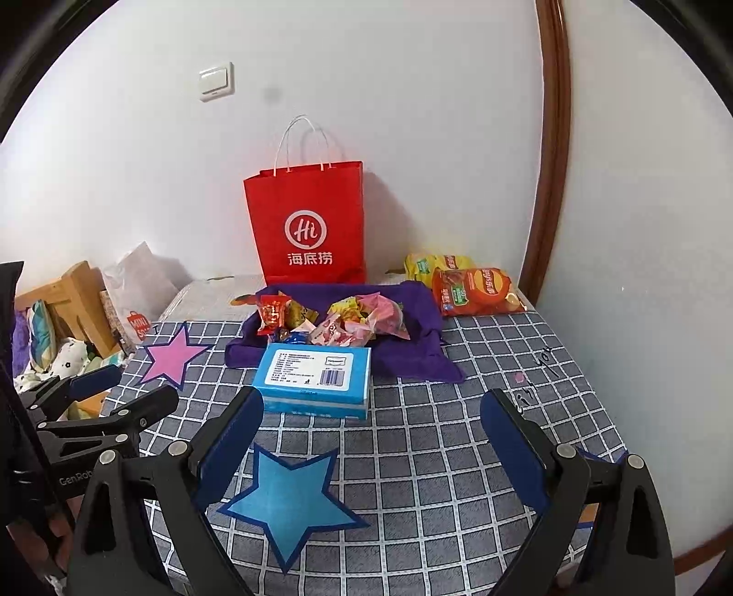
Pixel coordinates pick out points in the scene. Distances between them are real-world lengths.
distance the spot at (357, 516) to the spot at (364, 497) = 3 centimeters
measured distance the spot at (588, 181) to the spot at (198, 392) = 89 centimeters
the spot at (364, 497) distance from lens = 27 centimeters
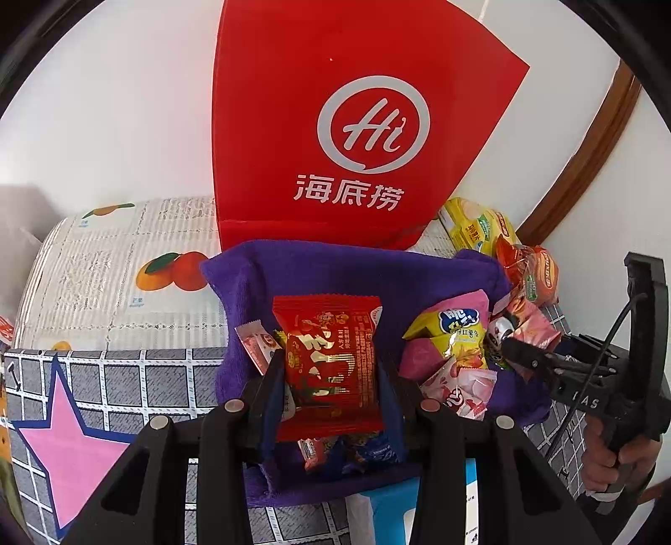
distance the spot at (282, 214) to the spot at (377, 481) = 23 centimeters
measured distance the spot at (455, 191) to the spot at (308, 284) = 33 centimeters
the spot at (455, 191) distance from lens = 39 centimeters
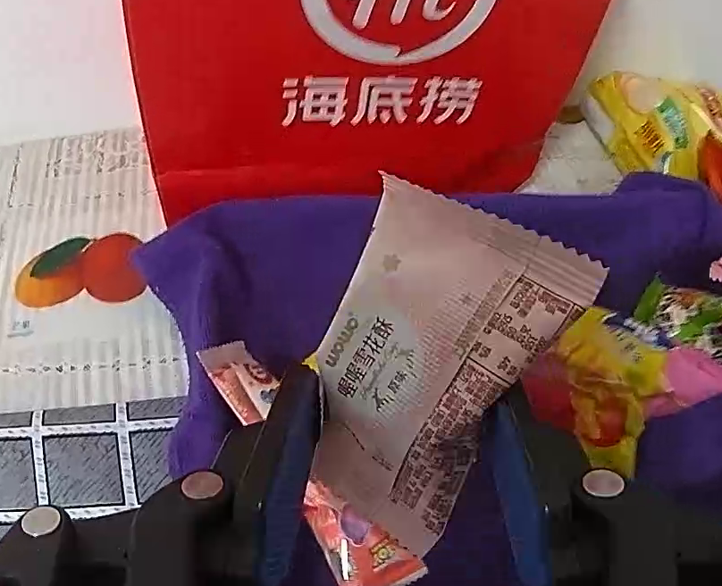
distance the spot at (257, 173) to the spot at (180, 297) = 7 centimeters
measured distance the spot at (717, 320) to the spot at (436, 260) = 21 centimeters
the spot at (436, 260) distance from lens = 11 centimeters
